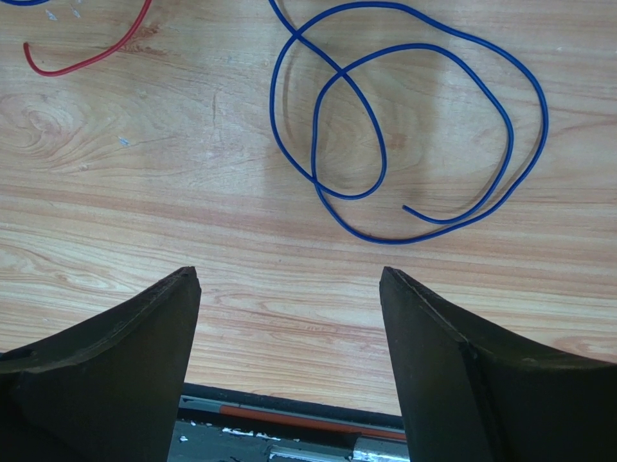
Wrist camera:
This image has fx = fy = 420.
**Question:** please estimate depth for pixel x=257, y=115
Tell me briefly.
**Answer:** 0.172 m.

**Question:** Determine whether pixel x=414, y=378 is located at a distance greater than 0.2 m from the camera. Answer yes or no.
**Answer:** No

**Question:** how far away is pixel x=345, y=68 from the camera in this shot
Tell me briefly.
**Answer:** Roughly 0.151 m from the viewpoint.

**Question:** How far is it from pixel x=257, y=115 over to pixel x=168, y=237? Tell me briefly.
**Answer:** Best guess: 0.081 m.

**Question:** So how far away from us is pixel x=168, y=237 in this picture? Tell me briefly.
**Answer:** It's about 0.208 m away.

**Question:** What's the depth to pixel x=340, y=303? Tell me briefly.
**Answer:** Its depth is about 0.217 m.

**Question:** Could you estimate how far pixel x=71, y=235 is from the camera? Tell me briefly.
**Answer:** Maybe 0.215 m.

**Question:** Report the depth value at pixel x=562, y=315. Tell me briefly.
**Answer:** Approximately 0.205 m.

